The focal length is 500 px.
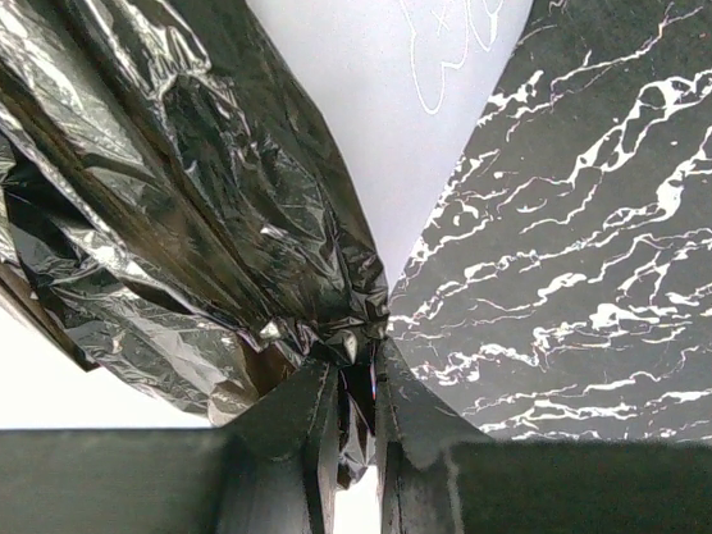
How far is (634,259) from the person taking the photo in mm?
397

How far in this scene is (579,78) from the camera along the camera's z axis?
0.322m

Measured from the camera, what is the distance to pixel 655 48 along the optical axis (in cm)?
29.0

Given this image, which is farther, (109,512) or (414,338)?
(414,338)

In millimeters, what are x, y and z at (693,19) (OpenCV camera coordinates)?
(185, -136, 273)

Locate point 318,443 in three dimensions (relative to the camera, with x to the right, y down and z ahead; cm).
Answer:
(-0.6, 2.9, 8.0)

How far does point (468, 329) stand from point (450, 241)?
135mm

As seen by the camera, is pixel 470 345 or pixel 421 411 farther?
pixel 470 345

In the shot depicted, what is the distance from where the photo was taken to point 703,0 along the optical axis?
0.871 ft

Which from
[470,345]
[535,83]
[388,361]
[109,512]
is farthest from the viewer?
[470,345]

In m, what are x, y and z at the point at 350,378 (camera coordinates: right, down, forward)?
(-0.001, 0.028, 0.126)

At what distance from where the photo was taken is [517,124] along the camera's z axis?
14.37 inches

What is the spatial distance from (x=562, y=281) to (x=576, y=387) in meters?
0.170

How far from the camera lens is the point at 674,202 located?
0.350m

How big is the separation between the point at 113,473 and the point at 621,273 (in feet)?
1.473

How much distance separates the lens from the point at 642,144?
33.2cm

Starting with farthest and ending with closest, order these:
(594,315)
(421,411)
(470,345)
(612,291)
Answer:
1. (470,345)
2. (594,315)
3. (612,291)
4. (421,411)

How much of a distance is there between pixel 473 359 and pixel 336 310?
515mm

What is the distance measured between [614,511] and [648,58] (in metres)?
0.339

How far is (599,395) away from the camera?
21.30 inches

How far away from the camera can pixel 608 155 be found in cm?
34.9

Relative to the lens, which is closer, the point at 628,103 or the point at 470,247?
the point at 628,103

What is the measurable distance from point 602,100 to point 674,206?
9.7 centimetres
